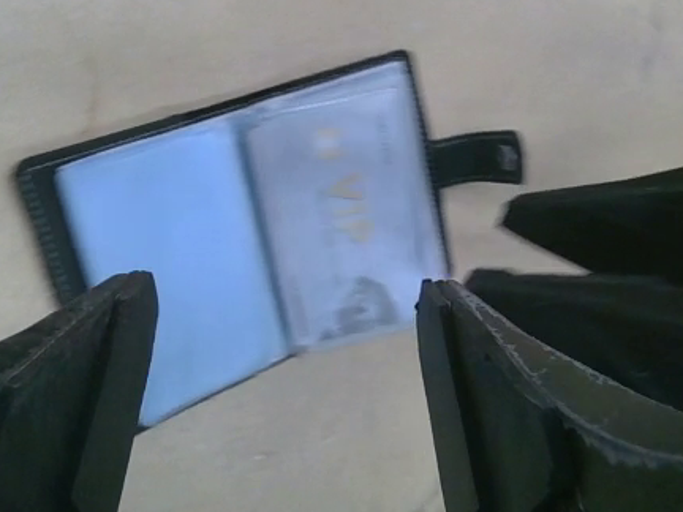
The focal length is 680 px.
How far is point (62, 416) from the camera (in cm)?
9.5
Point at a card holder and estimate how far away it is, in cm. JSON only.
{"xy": [258, 196], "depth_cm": 24.6}
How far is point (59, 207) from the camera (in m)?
0.22
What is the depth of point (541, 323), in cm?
20.0
